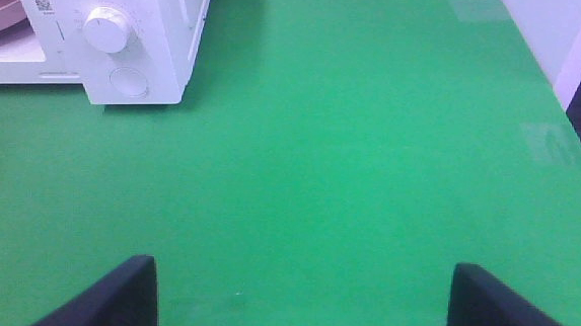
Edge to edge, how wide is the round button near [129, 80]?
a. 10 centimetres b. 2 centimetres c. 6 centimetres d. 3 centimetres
d
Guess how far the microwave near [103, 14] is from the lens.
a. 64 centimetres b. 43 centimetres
b
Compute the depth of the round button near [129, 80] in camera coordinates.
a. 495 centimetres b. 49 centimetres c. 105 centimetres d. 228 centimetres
b
